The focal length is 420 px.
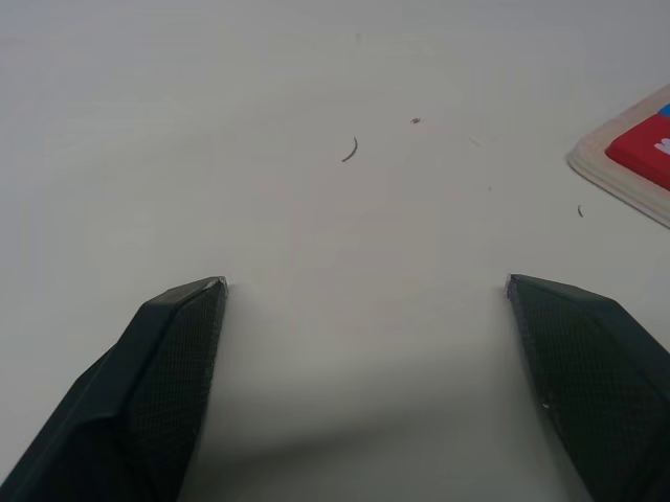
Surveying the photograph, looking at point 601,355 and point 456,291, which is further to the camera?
point 456,291

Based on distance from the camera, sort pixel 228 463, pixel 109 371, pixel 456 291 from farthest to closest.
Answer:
pixel 456 291 > pixel 228 463 > pixel 109 371

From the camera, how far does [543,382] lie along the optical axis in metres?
0.082

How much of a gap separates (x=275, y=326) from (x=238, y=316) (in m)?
0.010

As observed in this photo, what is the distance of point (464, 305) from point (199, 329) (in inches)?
2.42

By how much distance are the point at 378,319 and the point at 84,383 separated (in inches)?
2.40

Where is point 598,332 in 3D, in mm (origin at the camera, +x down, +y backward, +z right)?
(13, -69, 44)

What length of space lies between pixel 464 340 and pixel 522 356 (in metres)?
0.013

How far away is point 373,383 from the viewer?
9.0 cm

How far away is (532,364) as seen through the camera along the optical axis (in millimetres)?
88

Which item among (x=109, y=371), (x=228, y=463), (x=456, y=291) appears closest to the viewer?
(x=109, y=371)

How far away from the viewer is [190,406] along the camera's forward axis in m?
0.075

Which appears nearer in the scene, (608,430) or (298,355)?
(608,430)

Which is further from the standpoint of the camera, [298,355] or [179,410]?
[298,355]

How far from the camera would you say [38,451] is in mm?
54

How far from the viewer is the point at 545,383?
0.081m

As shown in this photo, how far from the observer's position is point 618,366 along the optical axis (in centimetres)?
6.4

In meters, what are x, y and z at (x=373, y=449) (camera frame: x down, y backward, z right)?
(0.040, -0.083, 0.007)

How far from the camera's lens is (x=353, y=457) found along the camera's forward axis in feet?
0.269

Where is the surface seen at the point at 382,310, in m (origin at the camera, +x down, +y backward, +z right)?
(0.014, -0.100, 0.011)

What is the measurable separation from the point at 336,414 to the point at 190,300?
0.038 meters

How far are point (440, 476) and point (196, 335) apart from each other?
0.180 feet

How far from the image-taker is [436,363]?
9.3 cm
